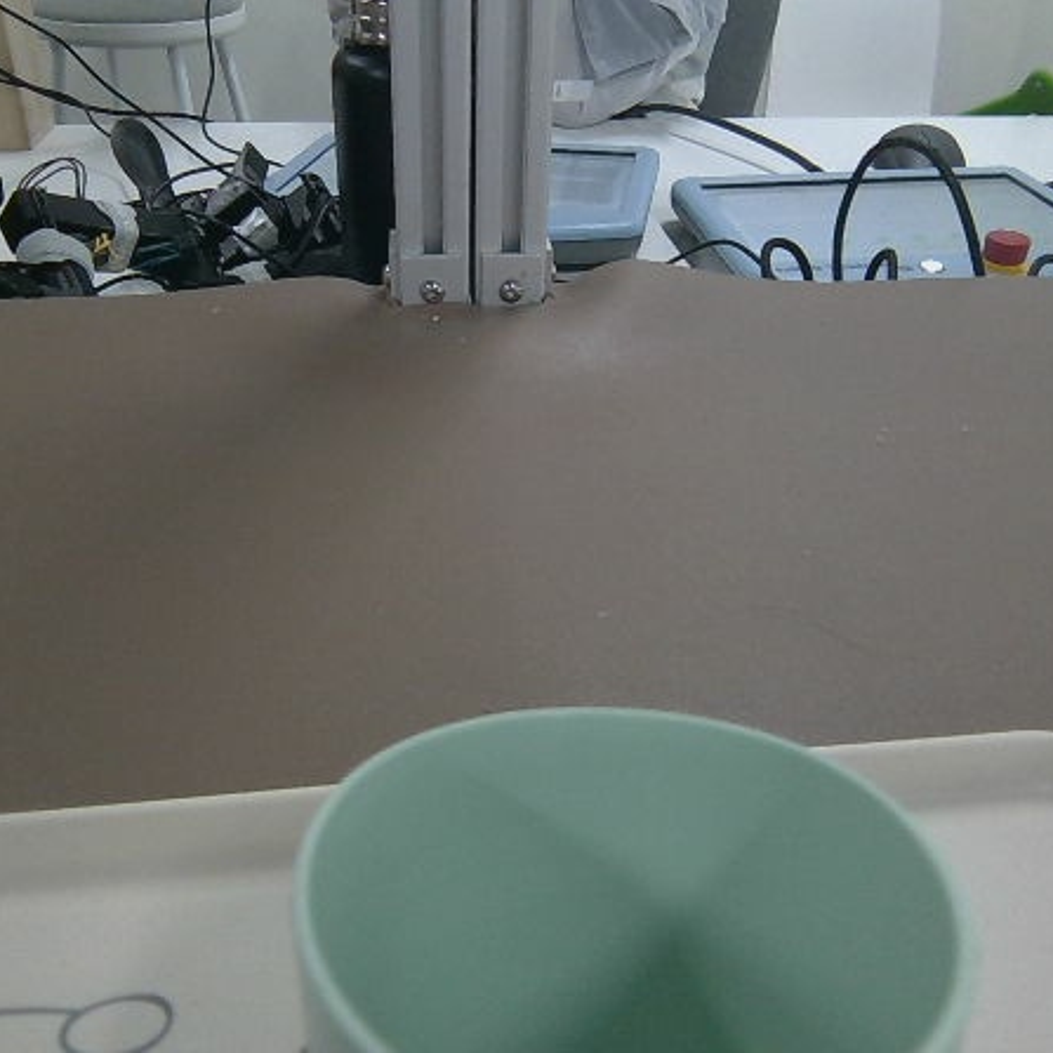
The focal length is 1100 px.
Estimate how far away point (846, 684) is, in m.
0.28
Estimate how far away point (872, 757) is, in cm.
24.5
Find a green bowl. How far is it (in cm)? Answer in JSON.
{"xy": [568, 877], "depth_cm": 17.0}
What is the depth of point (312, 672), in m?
0.28
